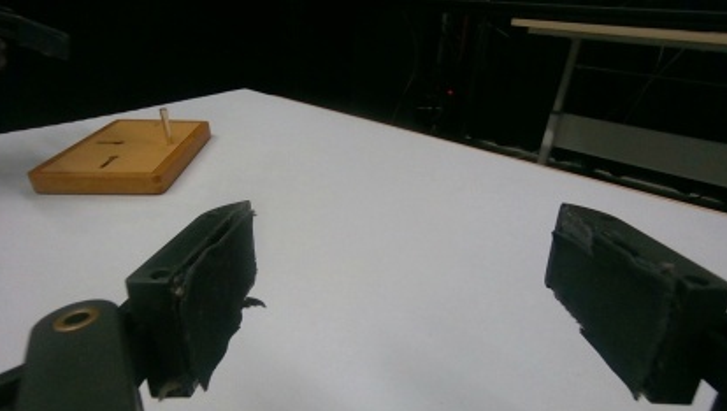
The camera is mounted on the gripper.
camera-to-board @ <123, 158> distance: 38.7cm
nearer the camera, the surface at <427, 187> or the surface at <264, 299>: the surface at <264, 299>
the surface at <195, 155> camera distance: 45.5cm
3D distance between the surface at <178, 355> and the board @ <123, 158>: 39.0cm
